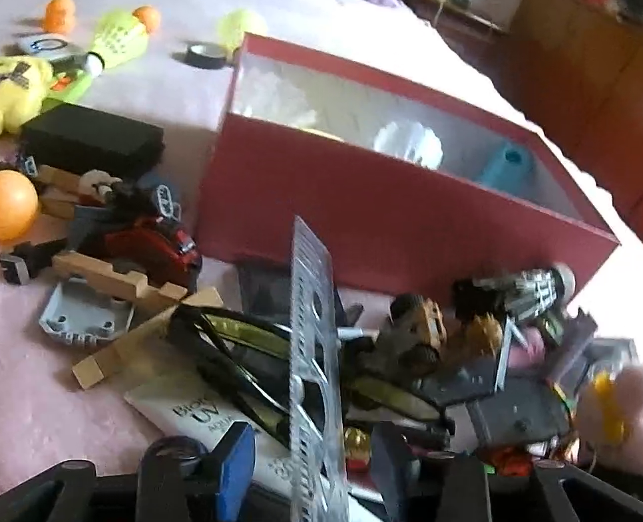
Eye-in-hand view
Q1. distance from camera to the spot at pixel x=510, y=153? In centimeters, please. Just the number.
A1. 43.0

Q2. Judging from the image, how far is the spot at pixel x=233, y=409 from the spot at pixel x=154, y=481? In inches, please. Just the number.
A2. 5.1

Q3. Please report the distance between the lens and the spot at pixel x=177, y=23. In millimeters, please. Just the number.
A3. 642

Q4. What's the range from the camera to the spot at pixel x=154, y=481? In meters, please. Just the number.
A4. 0.080

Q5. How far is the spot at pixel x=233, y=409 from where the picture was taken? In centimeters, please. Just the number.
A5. 20.8

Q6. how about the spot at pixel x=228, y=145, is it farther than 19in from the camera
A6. no

